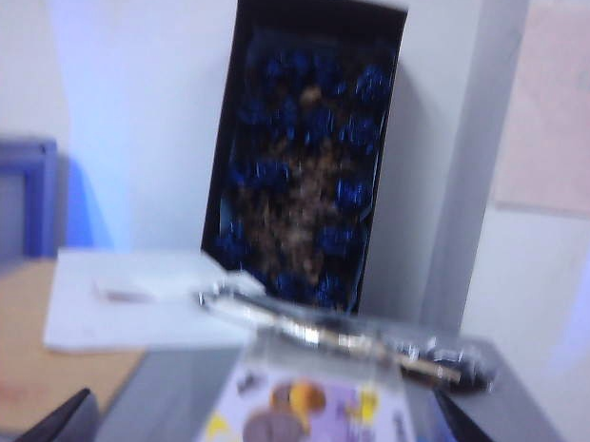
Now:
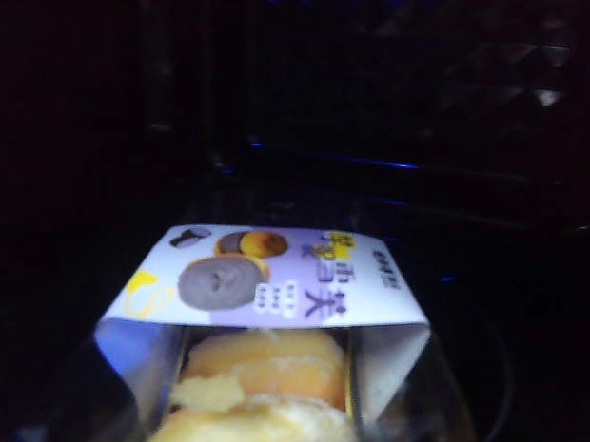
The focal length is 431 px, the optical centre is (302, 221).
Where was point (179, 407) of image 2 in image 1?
out of view
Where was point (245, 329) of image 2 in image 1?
out of view
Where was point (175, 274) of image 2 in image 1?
moved
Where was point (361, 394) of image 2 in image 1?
out of view
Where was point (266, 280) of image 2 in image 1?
moved
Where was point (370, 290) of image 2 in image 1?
out of view
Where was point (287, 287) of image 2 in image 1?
moved
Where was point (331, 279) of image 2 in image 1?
moved
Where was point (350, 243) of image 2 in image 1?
moved
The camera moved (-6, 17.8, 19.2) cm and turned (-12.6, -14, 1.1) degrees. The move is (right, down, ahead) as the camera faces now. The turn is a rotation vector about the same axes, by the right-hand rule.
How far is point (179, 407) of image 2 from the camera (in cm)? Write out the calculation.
Match in image 1: out of view, so can't triangulate
Estimated depth ~ 8.0 cm
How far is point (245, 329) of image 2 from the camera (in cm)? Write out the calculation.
Match in image 1: out of view, so can't triangulate
Estimated depth ~ 8.4 cm
